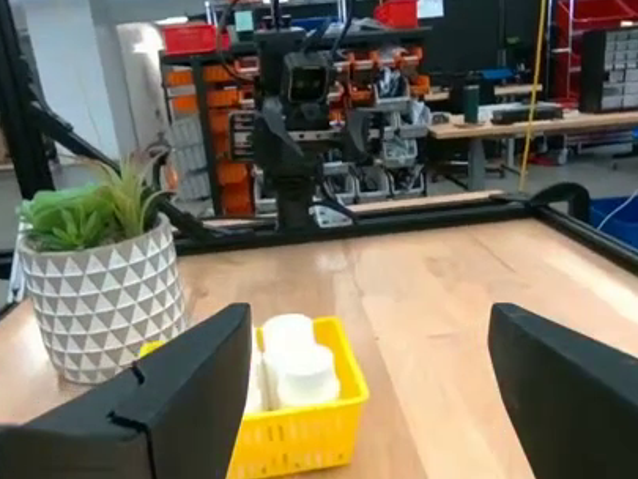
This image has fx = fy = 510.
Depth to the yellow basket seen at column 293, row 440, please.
30.5 centimetres.

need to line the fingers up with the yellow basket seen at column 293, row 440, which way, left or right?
Left.

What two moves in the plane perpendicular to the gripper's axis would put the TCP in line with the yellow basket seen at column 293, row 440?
2.6 centimetres to the left, then 16.6 centimetres down.

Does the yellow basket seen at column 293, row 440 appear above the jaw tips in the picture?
No.

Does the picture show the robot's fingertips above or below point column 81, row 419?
Above.

